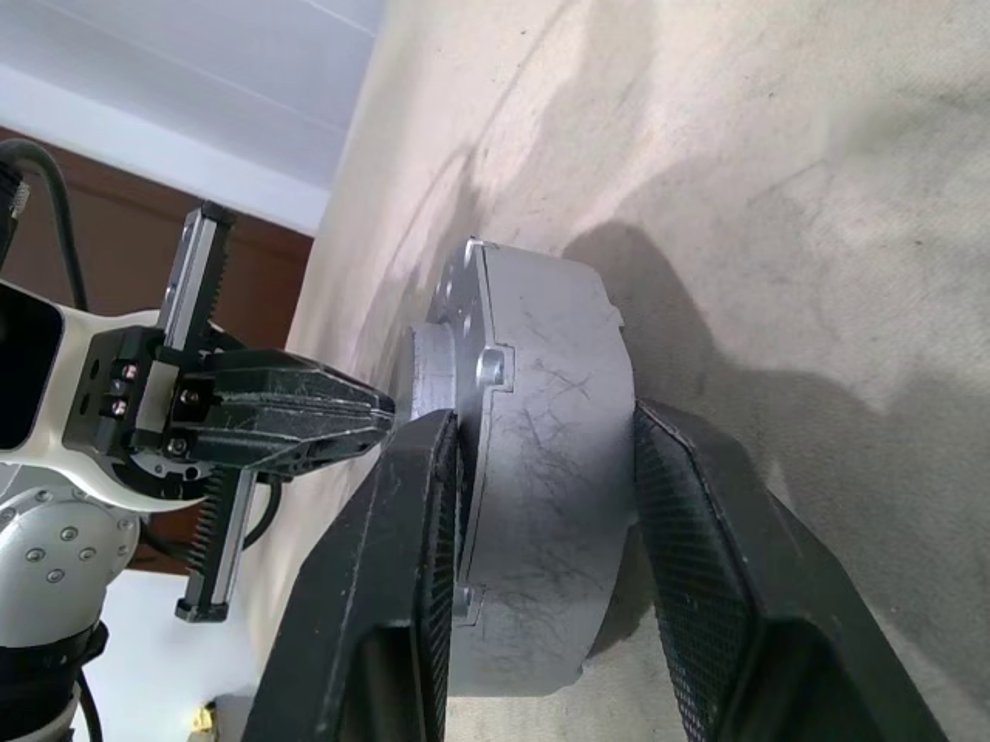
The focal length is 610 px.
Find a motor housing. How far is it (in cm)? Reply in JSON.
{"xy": [543, 510], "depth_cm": 9.0}
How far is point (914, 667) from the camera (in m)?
0.071
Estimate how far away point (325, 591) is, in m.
0.063
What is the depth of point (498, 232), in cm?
21.3
